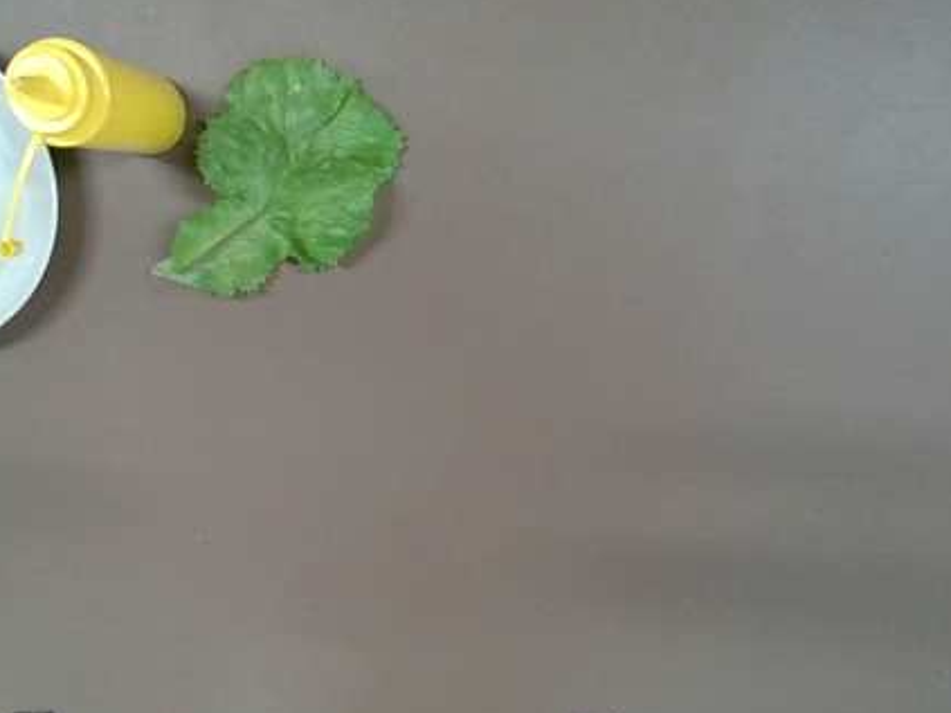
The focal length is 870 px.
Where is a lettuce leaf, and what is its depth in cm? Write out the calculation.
Position in the image: (277, 178)
Opposite edges: (250, 294), (328, 66)
Apparent span = √((328 - 250)² + (294 - 66)²) = 241 px
Real span ≈ 14.2 cm
Distance = focal length × real span / apparent span = 870 × 14.2 / 241 = 51.3 cm
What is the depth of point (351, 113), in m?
0.505
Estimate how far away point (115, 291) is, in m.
0.560
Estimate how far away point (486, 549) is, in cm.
58.3
